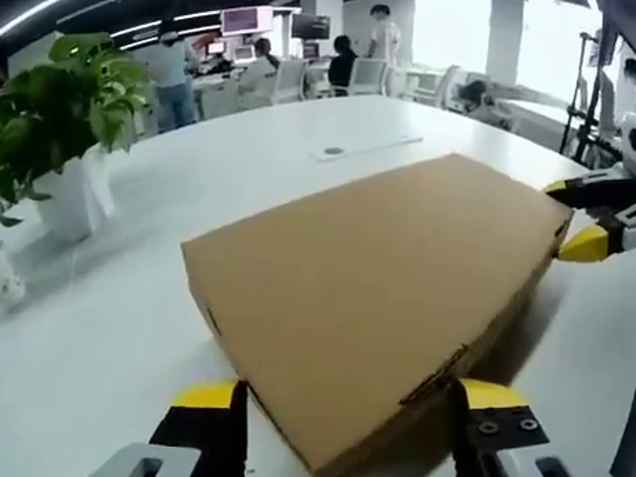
From the look of it, the flat brown cardboard shoe box near 368,277 is one hundred thirty-eight millimetres from the camera.
The vector from point 505,163 to the flat brown cardboard shoe box near 368,277 has a length of five hundred ninety millimetres.
Point 483,116 and point 235,150 are four thousand four hundred sixteen millimetres apart.
The camera's distance to point 505,163 comes out to five hundred forty-one millimetres.
Measured from the camera, the closer of point 520,223 and point 304,429 is point 304,429.
